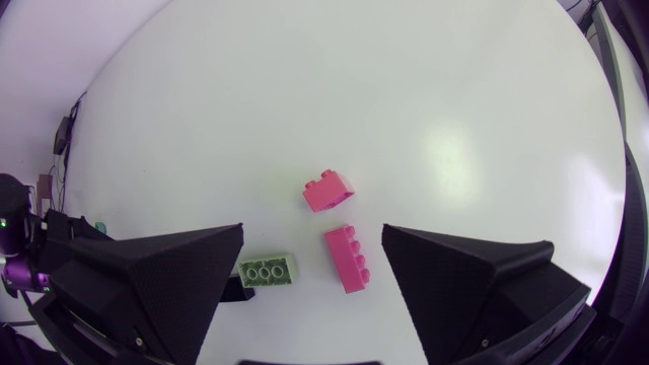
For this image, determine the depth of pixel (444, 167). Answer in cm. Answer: 21.0 centimetres.
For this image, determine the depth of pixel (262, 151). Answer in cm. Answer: 26.5 centimetres.
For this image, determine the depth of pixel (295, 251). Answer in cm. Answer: 24.1 centimetres.
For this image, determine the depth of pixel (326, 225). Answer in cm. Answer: 23.6 centimetres.
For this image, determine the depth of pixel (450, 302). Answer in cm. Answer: 5.5 centimetres.
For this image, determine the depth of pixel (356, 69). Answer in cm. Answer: 24.6 centimetres.
